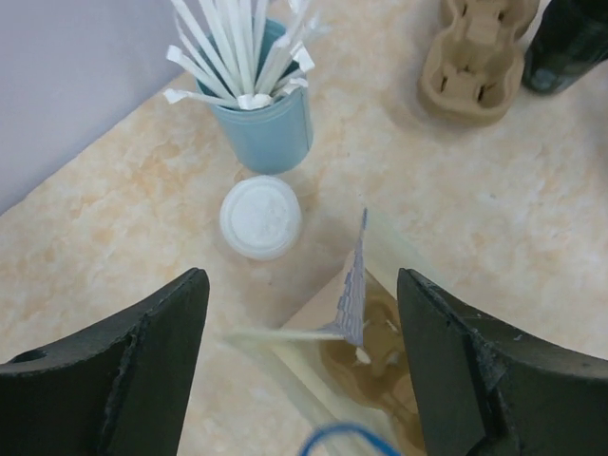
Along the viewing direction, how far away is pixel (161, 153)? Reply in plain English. Depth: 53.8 centimeters.
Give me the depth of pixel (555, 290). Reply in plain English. Somewhere near 46.4 centimeters.
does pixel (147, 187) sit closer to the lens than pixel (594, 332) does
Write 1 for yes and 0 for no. 0
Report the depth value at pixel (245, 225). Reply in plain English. 46.5 centimeters from the camera.
